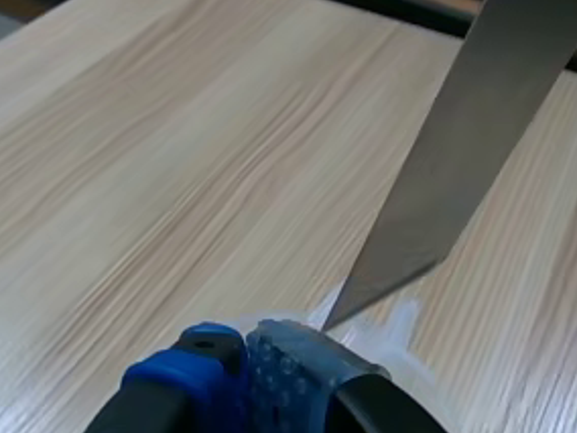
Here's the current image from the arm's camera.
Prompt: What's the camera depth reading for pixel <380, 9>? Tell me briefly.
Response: Approximately 73.6 cm.

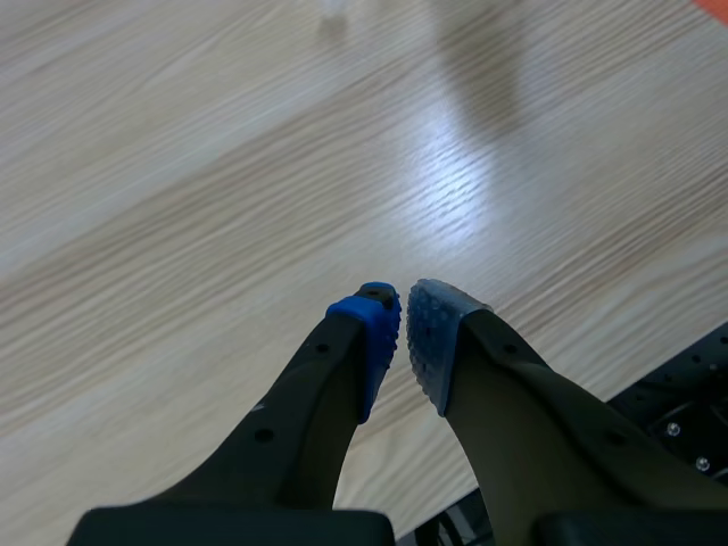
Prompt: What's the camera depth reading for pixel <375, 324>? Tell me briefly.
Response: Approximately 11.3 cm.

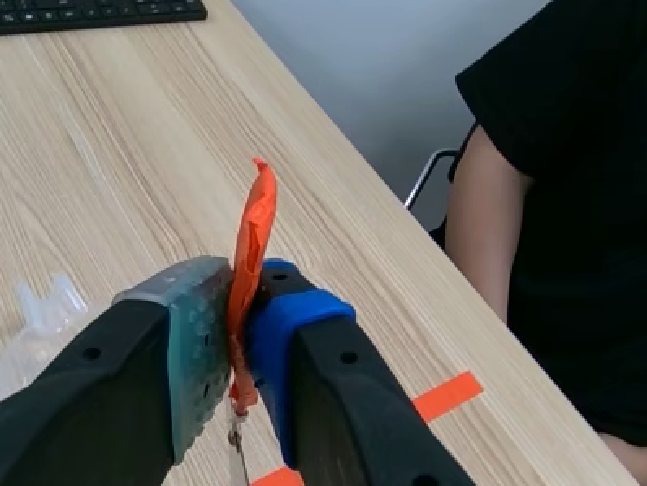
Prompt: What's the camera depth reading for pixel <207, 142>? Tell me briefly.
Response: Approximately 60.3 cm.

